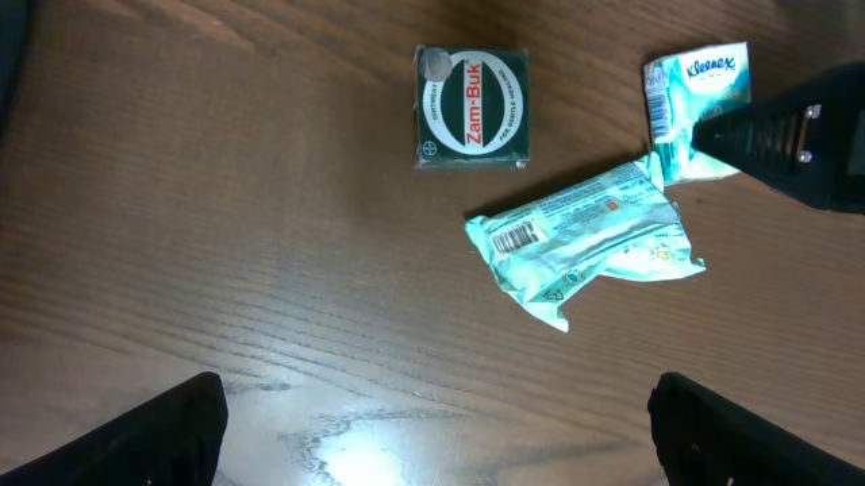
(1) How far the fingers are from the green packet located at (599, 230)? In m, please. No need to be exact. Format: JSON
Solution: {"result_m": 0.18}
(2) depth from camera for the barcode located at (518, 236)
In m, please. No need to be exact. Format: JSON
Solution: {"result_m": 0.24}
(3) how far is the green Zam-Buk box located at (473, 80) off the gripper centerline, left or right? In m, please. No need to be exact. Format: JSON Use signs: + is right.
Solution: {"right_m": 0.02}
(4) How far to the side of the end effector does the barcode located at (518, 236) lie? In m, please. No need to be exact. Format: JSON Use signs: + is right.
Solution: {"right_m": 0.05}
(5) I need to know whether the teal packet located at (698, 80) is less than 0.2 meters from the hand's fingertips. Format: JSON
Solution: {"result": false}
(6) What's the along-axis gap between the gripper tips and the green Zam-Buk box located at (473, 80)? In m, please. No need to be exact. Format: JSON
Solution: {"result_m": 0.18}
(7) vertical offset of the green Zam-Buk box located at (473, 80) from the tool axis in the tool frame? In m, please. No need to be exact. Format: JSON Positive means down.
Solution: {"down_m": -0.05}
